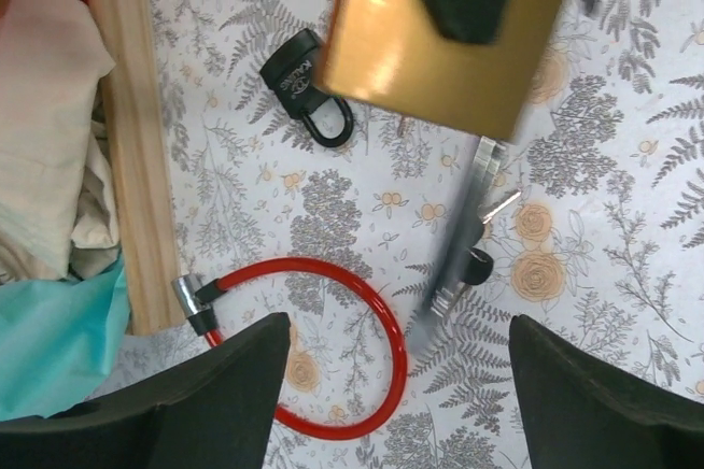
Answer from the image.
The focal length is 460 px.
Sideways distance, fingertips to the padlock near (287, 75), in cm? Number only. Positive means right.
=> -9.2
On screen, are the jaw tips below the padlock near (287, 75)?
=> yes
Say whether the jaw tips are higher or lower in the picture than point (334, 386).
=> higher
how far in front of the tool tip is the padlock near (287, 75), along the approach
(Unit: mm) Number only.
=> 270
